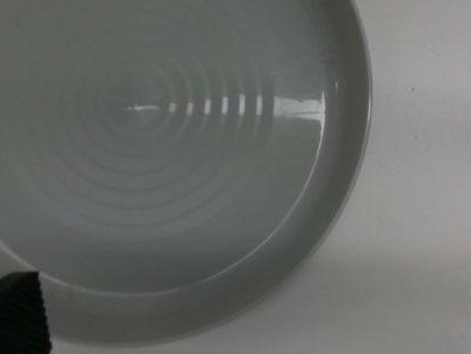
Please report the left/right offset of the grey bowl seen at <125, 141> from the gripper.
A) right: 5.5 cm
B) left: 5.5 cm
B) left: 5.5 cm
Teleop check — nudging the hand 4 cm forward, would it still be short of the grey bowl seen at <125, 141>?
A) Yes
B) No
A) Yes
